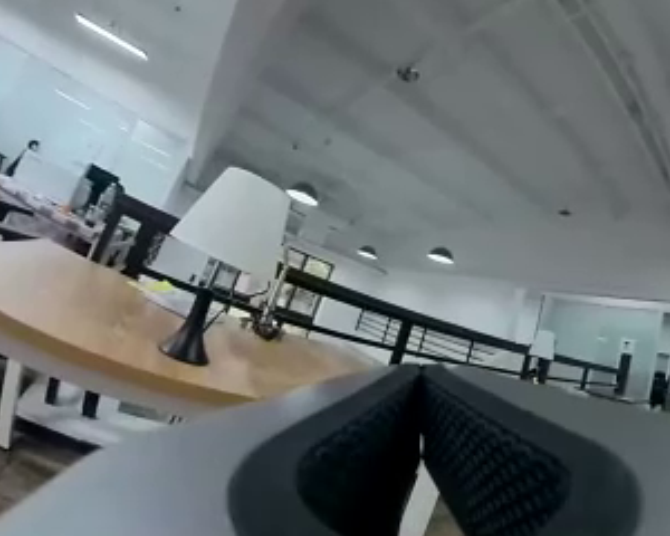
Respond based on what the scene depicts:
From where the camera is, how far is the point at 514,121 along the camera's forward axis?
3359 millimetres

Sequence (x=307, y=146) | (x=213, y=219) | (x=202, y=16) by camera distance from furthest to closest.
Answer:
(x=307, y=146)
(x=202, y=16)
(x=213, y=219)

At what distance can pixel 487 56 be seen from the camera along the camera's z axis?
102.61 inches

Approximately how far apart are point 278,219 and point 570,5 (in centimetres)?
266.2

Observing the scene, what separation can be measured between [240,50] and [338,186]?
5054 mm

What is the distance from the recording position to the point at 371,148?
5.474 metres

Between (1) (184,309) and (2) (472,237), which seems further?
(2) (472,237)

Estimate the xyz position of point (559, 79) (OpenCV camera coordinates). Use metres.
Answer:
(2.108, -1.774, 2.429)

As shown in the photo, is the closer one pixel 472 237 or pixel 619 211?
pixel 619 211

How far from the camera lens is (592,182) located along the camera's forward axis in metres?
3.770

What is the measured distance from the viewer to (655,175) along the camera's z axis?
2794mm

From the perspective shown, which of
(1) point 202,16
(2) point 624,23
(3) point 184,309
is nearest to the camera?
(3) point 184,309

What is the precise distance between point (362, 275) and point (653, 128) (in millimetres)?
5594

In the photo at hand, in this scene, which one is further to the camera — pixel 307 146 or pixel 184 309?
pixel 307 146

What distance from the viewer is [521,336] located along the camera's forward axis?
17.020ft

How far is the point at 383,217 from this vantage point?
6753 millimetres

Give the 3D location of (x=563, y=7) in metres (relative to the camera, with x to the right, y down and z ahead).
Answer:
(1.590, -1.850, 1.604)

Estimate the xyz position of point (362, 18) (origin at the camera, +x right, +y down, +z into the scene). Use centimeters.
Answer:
(18.8, -249.4, 284.2)

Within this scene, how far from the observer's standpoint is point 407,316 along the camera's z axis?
1810 millimetres

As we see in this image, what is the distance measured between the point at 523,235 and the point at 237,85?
17.118 ft

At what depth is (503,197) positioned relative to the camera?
5.310m

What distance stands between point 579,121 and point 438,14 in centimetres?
197.3

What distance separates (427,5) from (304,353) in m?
2.982
